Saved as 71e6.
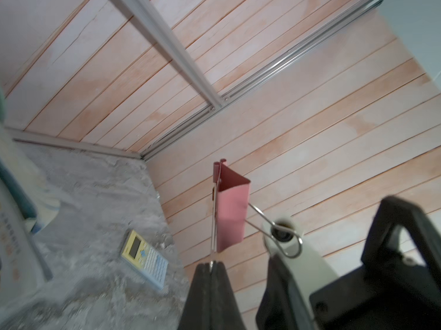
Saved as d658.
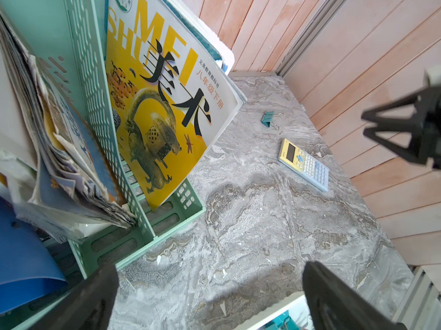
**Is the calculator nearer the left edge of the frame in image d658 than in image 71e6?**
no

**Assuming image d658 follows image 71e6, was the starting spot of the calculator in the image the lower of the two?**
yes

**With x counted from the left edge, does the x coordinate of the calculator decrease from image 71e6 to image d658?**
no

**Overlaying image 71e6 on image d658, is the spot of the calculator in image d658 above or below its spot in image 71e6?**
above

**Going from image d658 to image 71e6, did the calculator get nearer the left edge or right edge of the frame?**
left edge

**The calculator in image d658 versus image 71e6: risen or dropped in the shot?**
risen

